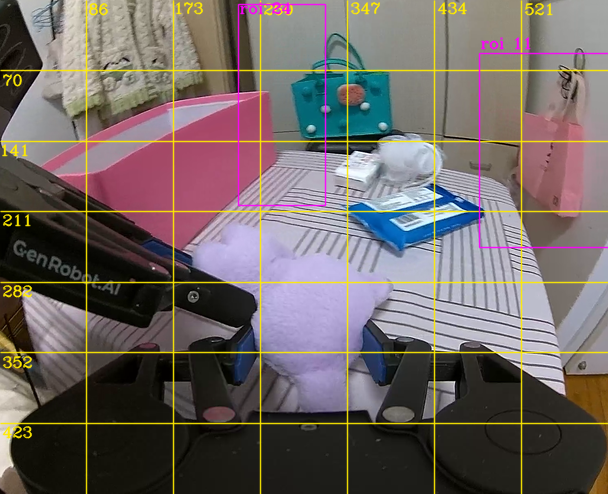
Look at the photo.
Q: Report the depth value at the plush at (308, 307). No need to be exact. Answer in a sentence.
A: From where the picture was taken, the plush at (308, 307) is about 5 in away.
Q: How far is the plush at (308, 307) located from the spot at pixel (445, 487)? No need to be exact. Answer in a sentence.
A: Taking depth into account, the plush at (308, 307) and the spot at pixel (445, 487) are 4 in apart.
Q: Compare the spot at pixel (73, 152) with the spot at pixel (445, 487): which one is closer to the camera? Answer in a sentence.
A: Looking at the spot at pixel (73, 152) and the spot at pixel (445, 487), the camera sits closer to the spot at pixel (445, 487).
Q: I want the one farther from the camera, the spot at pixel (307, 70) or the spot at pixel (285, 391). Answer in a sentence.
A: Of the pair the spot at pixel (307, 70) and the spot at pixel (285, 391), the one farther out is the spot at pixel (307, 70).
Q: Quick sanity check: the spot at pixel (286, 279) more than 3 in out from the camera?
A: yes
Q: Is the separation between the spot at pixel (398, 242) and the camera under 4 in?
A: no
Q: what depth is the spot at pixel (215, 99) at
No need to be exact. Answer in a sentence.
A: The spot at pixel (215, 99) is at a depth of 16 in.
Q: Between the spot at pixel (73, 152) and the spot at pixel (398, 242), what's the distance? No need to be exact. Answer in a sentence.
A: A string stretched from the spot at pixel (73, 152) to the spot at pixel (398, 242) would measure 16 in.
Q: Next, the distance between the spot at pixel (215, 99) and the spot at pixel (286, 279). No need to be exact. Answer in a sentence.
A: Taking depth into account, the spot at pixel (215, 99) and the spot at pixel (286, 279) are 15 in apart.
